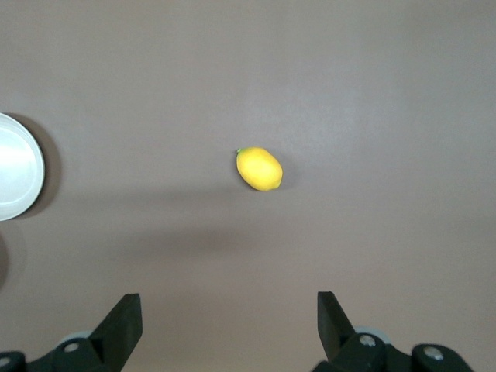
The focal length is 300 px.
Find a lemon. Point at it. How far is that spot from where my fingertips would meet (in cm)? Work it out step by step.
Where the fingertips would meet: at (230, 296), depth ≈ 16.4 cm
Lemon: at (259, 168), depth ≈ 50.2 cm
Forward = object depth - fingertip depth = 50.2 - 16.4 = 33.8 cm
Right of the fingertips ≈ 2.7 cm
Down from the fingertips ≈ -9.1 cm
Straight-line distance = sqrt(forward^2 + right^2 + down^2) = sqrt(33.8^2 + 2.7^2 + (-9.1)^2) = 35.1 cm
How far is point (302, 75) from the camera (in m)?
0.528
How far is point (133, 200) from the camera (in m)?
0.555
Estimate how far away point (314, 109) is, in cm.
53.4
